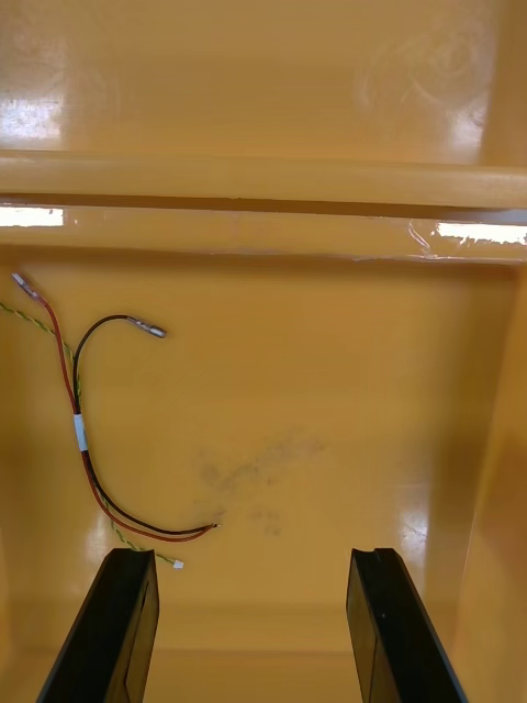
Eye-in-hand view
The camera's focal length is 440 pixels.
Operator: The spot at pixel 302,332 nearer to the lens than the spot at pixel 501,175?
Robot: No.
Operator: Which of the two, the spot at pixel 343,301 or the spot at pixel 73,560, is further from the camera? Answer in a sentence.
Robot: I'd go with the spot at pixel 73,560.
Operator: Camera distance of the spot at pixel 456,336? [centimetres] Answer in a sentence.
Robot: The depth is 24.7cm.
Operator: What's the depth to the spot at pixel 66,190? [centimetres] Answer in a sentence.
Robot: I'd say 16.1cm.
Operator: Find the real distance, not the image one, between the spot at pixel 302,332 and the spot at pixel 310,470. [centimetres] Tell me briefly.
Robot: Straight line: 8.6cm.
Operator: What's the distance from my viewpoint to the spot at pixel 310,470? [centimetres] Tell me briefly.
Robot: Roughly 26.5cm from the viewpoint.
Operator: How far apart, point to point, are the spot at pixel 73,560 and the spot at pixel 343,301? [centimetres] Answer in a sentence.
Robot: They're about 23.5cm apart.
